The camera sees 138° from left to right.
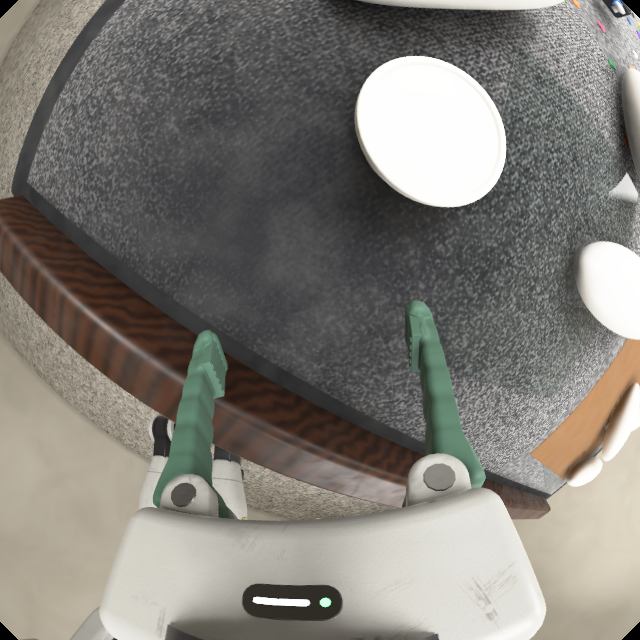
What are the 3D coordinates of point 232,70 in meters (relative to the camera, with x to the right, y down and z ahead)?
(-0.067, -0.191, 0.131)

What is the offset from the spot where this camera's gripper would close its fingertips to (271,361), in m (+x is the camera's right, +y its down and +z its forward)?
(-0.039, 0.027, 0.060)

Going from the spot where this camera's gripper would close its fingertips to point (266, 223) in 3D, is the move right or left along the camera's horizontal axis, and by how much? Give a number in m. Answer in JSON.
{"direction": "left", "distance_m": 0.034}

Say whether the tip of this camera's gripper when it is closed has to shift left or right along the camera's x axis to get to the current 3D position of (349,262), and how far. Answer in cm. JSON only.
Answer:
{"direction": "right", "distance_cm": 2.8}

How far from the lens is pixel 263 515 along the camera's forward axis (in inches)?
68.53

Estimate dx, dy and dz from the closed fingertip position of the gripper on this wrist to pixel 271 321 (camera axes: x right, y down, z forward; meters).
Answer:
(-0.035, -0.010, 0.044)

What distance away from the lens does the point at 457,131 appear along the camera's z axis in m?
0.119

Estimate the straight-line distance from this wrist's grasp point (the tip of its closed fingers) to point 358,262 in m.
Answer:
0.070

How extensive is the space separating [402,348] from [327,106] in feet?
0.698

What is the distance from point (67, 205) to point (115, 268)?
0.313 feet

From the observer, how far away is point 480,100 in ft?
0.353

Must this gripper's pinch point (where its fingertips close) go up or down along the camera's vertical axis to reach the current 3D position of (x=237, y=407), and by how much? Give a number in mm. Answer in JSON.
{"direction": "down", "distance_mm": 58}

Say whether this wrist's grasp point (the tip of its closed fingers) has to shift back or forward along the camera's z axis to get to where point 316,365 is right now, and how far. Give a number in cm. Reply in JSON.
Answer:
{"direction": "forward", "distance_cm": 6.3}

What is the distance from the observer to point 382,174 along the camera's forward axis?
0.133 metres

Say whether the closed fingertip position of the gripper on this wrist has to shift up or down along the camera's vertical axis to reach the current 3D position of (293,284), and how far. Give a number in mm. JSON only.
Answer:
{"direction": "up", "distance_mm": 39}

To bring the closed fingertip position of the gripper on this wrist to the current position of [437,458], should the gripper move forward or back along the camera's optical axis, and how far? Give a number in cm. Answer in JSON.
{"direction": "back", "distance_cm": 11.2}

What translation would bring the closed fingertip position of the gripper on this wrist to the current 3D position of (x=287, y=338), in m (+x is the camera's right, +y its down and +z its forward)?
(-0.022, 0.005, 0.051)

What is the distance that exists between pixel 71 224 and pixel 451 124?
1.109 feet

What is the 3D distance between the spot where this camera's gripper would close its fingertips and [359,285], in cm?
6.3

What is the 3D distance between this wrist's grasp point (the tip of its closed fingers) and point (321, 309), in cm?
4.5
